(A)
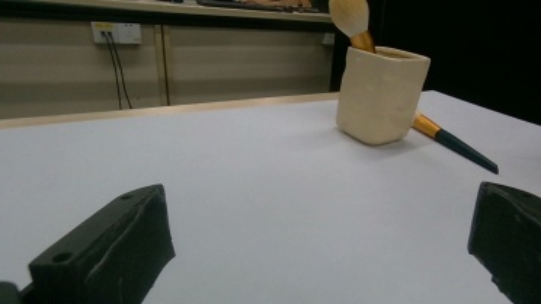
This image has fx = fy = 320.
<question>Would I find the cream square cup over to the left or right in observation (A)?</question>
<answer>right</answer>
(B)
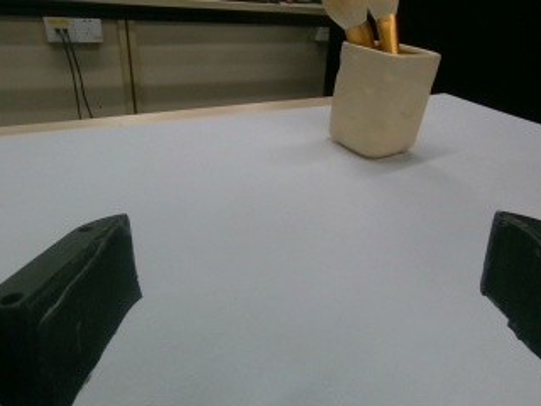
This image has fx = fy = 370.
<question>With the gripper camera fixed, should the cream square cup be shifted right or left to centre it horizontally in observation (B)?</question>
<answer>left</answer>
